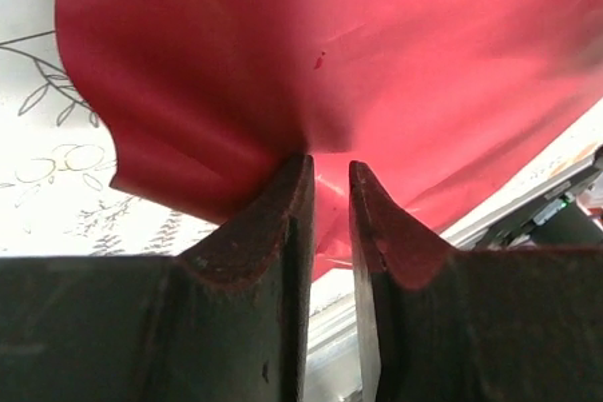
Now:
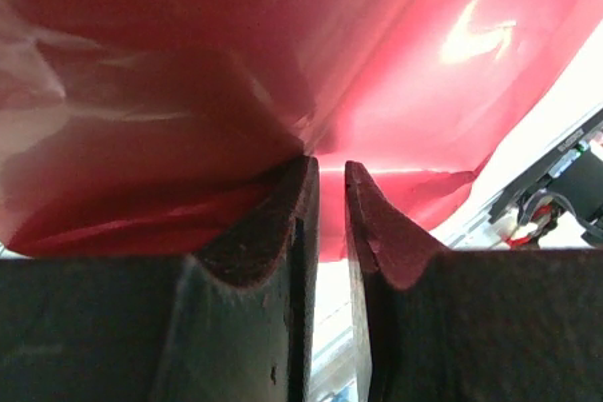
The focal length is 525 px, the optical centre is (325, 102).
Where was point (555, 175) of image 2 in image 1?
[539, 222]
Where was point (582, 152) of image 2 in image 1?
[567, 204]
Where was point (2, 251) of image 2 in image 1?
[66, 117]
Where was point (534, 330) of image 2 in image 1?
on the gripper
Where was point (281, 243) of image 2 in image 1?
on the gripper
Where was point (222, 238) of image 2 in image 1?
on the gripper
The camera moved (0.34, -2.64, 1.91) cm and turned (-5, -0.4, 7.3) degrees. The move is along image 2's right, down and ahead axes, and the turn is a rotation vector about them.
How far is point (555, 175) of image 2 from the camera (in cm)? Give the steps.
Same point in image 1: (539, 222)
Lens distortion: small
Corrected for the turn = (539, 222) rotated by (5, 0.4, -7.3) degrees = (551, 147)
Disparity in y = 147 - 175 = -28 px
Pixels from centre = 147 - 102 = 45 px
Depth = (focal length · move down - pixels from centre · move ahead) / disparity = (525 · (-2.64) - 45 · 1.91) / (-28) = (-1386 - 85.95) / (-28) = -1471.95 / (-28) = 52.6 cm
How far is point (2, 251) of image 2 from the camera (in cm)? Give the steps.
Same point in image 1: (66, 117)
Lens distortion: small
Corrected for the turn = (66, 117) rotated by (5, 0.4, -7.3) degrees = (72, 104)
Disparity in y = 104 - 251 = -147 px
Pixels from centre = 104 - 102 = 2 px
Depth = (focal length · move down - pixels from centre · move ahead) / disparity = (525 · (-2.64) - 2 · 1.91) / (-147) = (-1386 - 3.82) / (-147) = -1389.82 / (-147) = 9.5 cm
